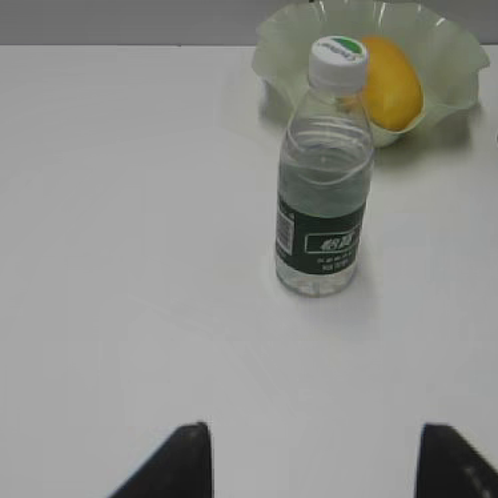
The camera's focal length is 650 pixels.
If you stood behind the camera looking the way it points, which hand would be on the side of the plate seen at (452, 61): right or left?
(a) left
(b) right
(b)

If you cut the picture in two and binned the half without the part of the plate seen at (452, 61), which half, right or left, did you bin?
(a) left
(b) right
(a)

